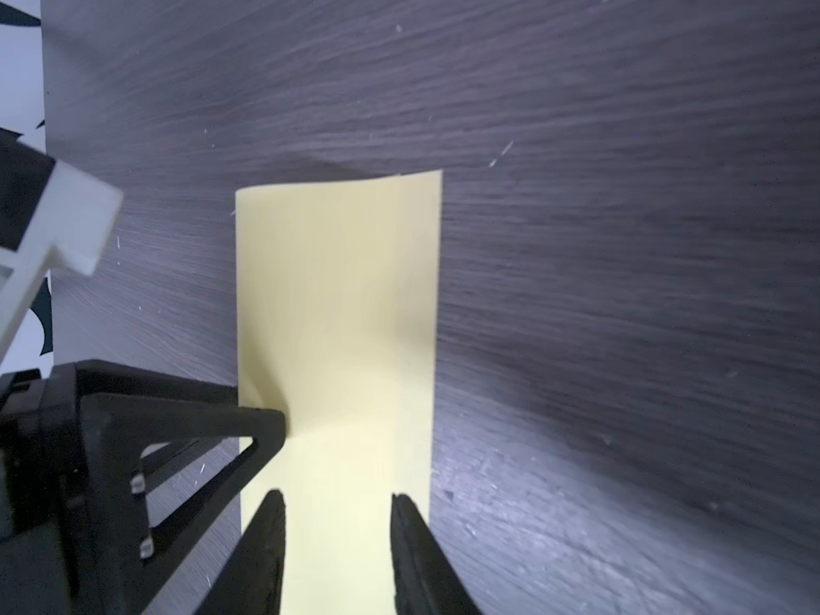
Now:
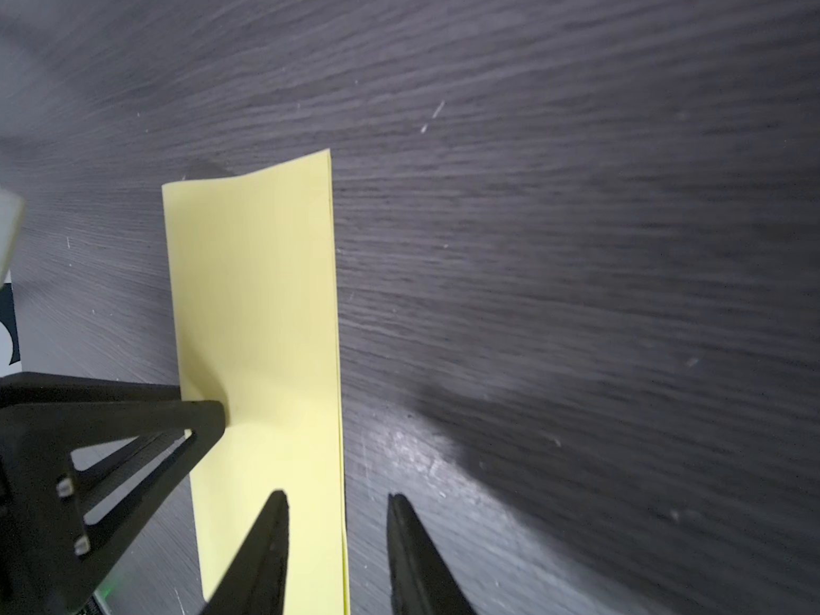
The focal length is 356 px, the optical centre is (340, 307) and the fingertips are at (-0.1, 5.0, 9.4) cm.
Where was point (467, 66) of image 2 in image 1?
[537, 114]
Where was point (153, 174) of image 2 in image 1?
[217, 185]
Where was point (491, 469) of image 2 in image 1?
[543, 464]
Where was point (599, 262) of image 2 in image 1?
[650, 285]
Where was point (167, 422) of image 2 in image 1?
[231, 426]
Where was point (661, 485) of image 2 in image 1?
[702, 480]
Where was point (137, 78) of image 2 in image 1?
[207, 98]
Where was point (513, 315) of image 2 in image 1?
[570, 328]
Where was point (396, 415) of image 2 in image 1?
[452, 413]
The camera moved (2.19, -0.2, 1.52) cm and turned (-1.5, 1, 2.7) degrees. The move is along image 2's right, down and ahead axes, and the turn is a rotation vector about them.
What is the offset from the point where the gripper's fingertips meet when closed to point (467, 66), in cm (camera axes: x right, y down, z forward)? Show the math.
In image 1: (537, 114)
Lens distortion: small
With the camera's turn undone = (537, 114) rotated by (1.5, -1, -2.7) degrees = (522, 95)
Parallax in x = 522 − 467 = 55 px
Pixels from centre = 522 − 340 = 182 px
Depth = (focal length × move right − pixels from centre × move ahead) / parallax = (356 × 2.19 − 182 × 1.52) / 55 = (779.64 − 276.64) / 55 = 503 / 55 = 9.1 cm
Right of the camera ≈ 3.3 cm
Down from the camera ≈ -5.8 cm
Offset = (right, down, depth) − fingertips = (3.3, -5.8, 9.1) − (-0.1, 5.0, 9.4) = (3.4, -10.8, -0.3) cm
Would the fingertips close on that exact spot? no
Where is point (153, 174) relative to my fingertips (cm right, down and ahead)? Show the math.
In image 1: (217, 185)
Lens distortion: small
With the camera's turn undone = (217, 185) rotated by (1.5, -1, -2.7) degrees = (203, 180)
Parallax in x = 203 − 153 = 50 px
Pixels from centre = 203 − 340 = -137 px
Depth = (focal length × move right − pixels from centre × move ahead) / parallax = (356 × 2.19 − (-137) × 1.52) / 50 = (779.64 − (-208.24)) / 50 = 987.88 / 50 = 19.8 cm
Right of the camera ≈ -10.4 cm
Down from the camera ≈ -6.9 cm
Offset = (right, down, depth) − fingertips = (-10.4, -6.9, 19.8) − (-0.1, 5.0, 9.4) = (-10.3, -11.9, 10.4) cm
Would the fingertips close on that exact spot? no
